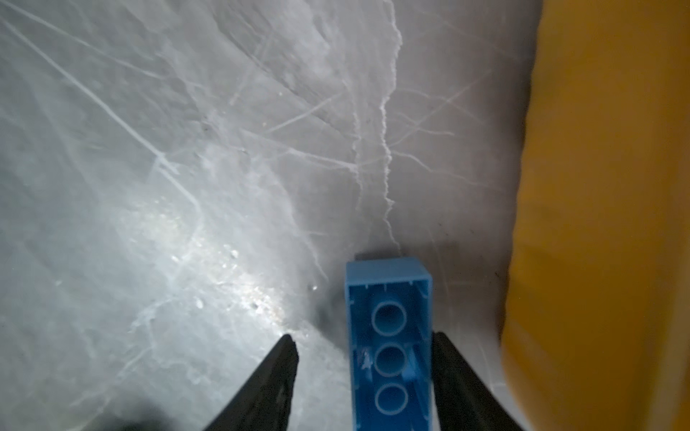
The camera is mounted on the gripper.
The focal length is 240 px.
- How far is pixel 331,188 from the blue brick located at 390,336 (cm)? Return JSON.
- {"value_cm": 6.0}
- please estimate depth for the blue brick located at 390,336
(in cm) Return JSON.
- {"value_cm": 9.1}
- For this image, determine the depth of pixel 407,399. (in cm) Return JSON.
- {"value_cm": 9.6}
